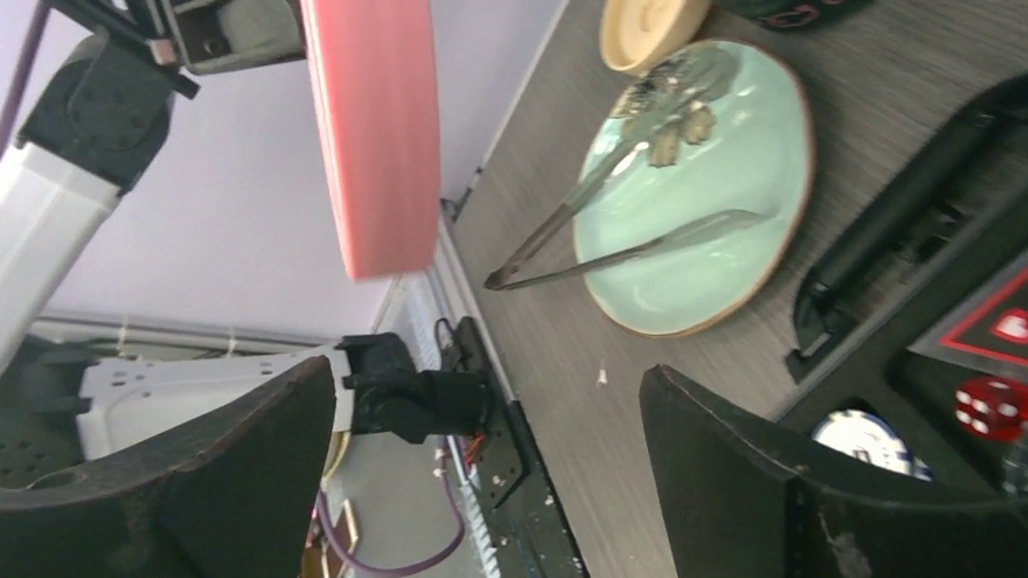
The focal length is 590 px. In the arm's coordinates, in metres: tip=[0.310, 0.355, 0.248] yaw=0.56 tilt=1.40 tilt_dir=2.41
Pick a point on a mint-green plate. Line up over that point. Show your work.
Mint-green plate: pixel (667, 294)
Where the gripper would land: (859, 435)
Error right in the picture ~ -0.118 m
Error up in the picture ~ 0.112 m
Picture right, in the arm's axes = (cos(yaw), sin(yaw)) = (cos(0.56), sin(0.56)) = (0.847, 0.531)
Picture up, in the arm's axes = (-sin(yaw), cos(yaw)) = (-0.531, 0.847)
Move = error right * picture right + error up * picture up = -0.118 * (0.847, 0.531) + 0.112 * (-0.531, 0.847) = (-0.159, 0.032) m
New position = tip + move = (0.310, 0.355) + (-0.159, 0.032) = (0.151, 0.387) m
Distance to move = sqrt((-0.159)**2 + 0.032**2) = 0.162 m
Lined up before moving (within 0.02 m)? 0.162 >= 0.02, so no
